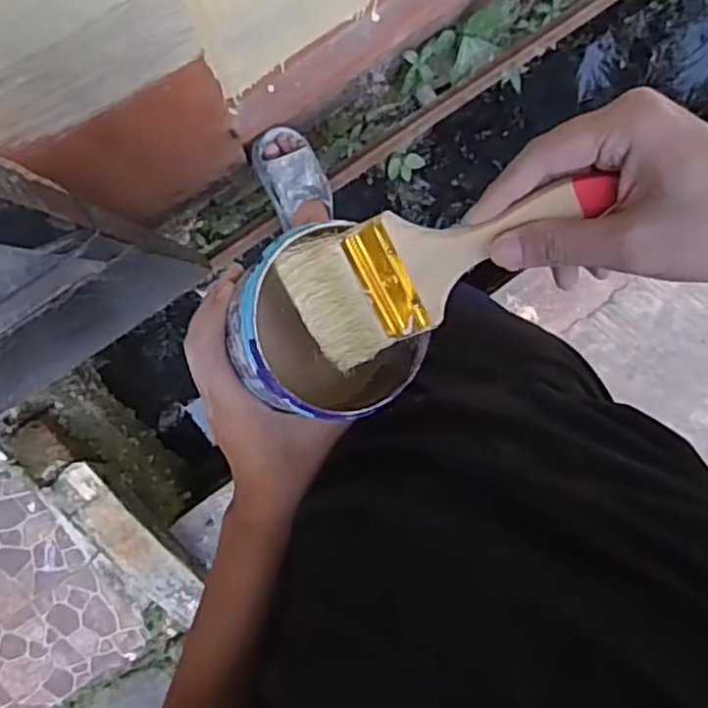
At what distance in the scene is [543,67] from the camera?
1703 millimetres

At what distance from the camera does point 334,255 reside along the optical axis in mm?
385

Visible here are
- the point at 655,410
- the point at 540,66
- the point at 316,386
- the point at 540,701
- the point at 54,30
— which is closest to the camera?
the point at 540,701

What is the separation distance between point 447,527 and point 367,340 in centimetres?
12.1

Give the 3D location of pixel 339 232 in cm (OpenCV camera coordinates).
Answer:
(-0.8, -6.6, 38.6)

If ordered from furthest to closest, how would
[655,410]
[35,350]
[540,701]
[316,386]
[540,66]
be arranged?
[540,66], [655,410], [35,350], [316,386], [540,701]

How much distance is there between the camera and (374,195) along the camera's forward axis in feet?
5.764

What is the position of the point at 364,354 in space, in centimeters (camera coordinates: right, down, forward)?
(0.6, 0.0, 41.0)

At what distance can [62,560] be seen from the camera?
4.624 feet

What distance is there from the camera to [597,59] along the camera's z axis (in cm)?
176.7

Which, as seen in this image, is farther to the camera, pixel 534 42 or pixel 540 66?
pixel 540 66

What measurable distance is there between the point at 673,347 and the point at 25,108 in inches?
51.65

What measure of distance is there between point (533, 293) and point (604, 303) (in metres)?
0.152

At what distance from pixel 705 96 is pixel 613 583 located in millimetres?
1755

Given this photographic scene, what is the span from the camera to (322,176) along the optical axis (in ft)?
4.311

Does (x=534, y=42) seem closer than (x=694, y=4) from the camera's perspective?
Yes

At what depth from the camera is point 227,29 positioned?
2.569 feet

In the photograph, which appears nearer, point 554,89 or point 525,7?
point 525,7

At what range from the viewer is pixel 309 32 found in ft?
3.296

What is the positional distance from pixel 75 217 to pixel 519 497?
0.369 meters

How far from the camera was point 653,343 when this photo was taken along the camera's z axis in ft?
4.916

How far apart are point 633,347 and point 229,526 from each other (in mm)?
1230

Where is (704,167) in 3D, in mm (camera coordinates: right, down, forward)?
(146, -78, 295)
